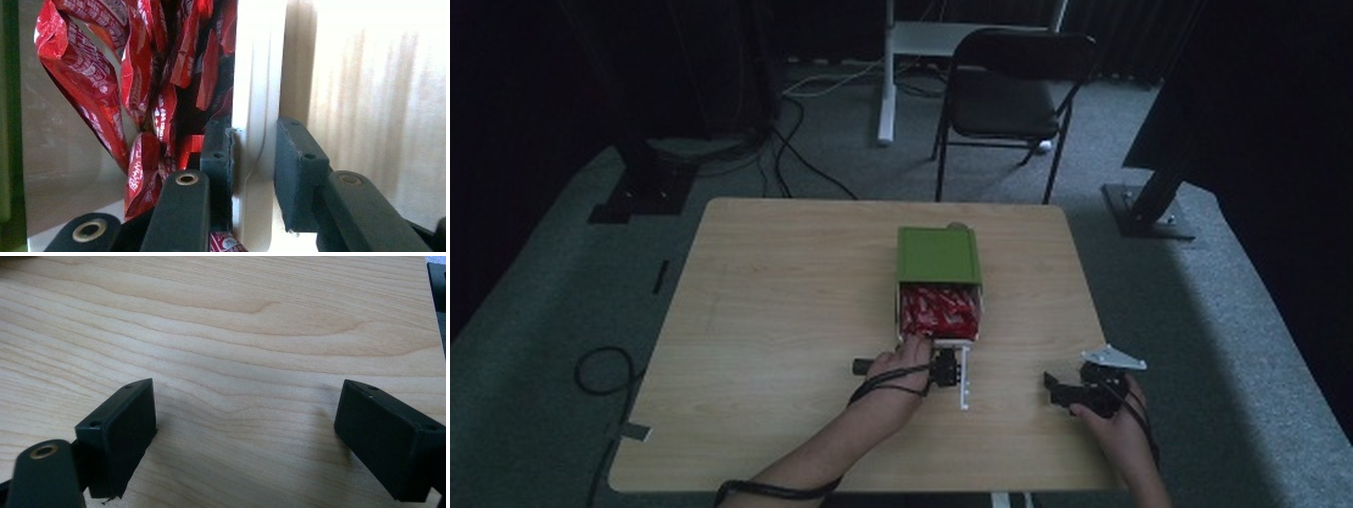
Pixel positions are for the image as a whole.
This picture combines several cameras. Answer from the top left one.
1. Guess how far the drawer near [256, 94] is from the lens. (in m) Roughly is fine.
0.09 meters.
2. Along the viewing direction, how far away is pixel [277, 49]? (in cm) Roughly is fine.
9 centimeters.
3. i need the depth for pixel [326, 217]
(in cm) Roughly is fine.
7 centimeters.
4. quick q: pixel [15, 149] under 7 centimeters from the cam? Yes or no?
No.
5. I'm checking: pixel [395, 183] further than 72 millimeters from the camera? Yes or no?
Yes.
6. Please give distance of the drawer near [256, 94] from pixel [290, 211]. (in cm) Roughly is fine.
4 centimeters.
